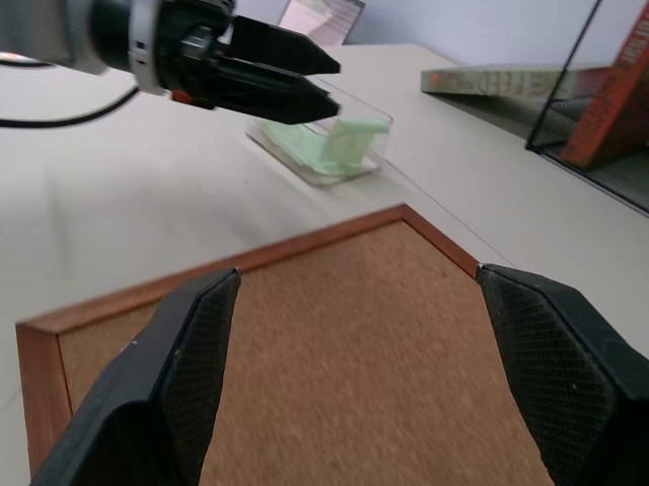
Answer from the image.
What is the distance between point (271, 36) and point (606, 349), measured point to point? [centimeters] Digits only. 25.9
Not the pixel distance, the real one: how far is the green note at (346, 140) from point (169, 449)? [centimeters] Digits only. 34.3
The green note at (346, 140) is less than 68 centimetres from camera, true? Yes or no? yes
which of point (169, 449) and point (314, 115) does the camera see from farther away point (314, 115)
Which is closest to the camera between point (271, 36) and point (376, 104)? point (271, 36)
